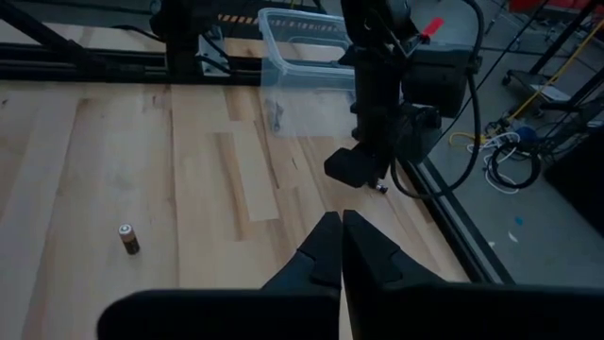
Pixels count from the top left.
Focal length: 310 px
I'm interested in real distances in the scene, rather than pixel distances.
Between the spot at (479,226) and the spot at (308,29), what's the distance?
1.58 m
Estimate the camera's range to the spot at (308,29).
0.57 m
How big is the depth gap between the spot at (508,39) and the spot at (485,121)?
1.20 m
